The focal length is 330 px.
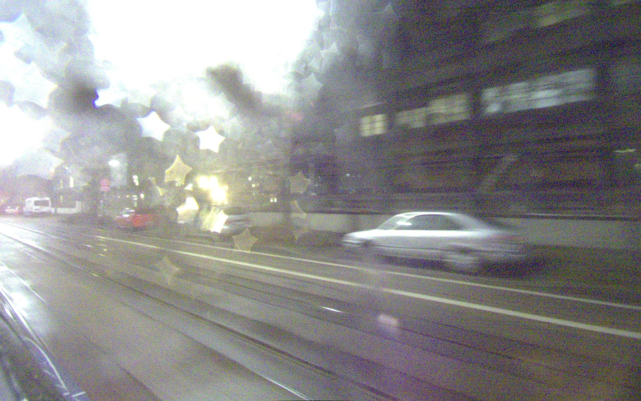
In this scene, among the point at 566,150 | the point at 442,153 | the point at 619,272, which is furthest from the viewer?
the point at 442,153

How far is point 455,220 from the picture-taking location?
7763 millimetres

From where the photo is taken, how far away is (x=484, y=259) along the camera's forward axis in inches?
285

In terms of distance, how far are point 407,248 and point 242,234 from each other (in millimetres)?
8693

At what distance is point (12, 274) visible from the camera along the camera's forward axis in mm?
7379

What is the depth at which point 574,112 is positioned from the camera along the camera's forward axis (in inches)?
664

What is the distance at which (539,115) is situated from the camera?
693 inches

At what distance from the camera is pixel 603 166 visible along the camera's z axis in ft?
53.9

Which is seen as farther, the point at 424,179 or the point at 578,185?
the point at 424,179

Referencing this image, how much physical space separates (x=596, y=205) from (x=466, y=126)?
24.4 ft

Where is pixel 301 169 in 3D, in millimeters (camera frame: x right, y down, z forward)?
(-1261, -2697, 31100)

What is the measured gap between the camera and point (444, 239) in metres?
7.82

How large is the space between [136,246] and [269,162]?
60.6ft

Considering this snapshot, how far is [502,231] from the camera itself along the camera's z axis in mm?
7105

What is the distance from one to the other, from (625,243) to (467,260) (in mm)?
5522

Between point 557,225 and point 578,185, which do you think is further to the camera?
point 578,185

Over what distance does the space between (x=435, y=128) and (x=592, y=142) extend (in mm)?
7664

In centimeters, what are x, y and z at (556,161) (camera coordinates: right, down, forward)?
(1285, -198, 1779)

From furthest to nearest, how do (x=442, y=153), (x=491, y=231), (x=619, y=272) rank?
(x=442, y=153) → (x=491, y=231) → (x=619, y=272)

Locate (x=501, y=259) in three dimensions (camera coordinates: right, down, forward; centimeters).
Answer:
(394, 123, 706)

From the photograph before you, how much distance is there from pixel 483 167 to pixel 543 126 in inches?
143

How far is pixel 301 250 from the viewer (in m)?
11.3

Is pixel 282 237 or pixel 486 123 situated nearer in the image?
pixel 282 237
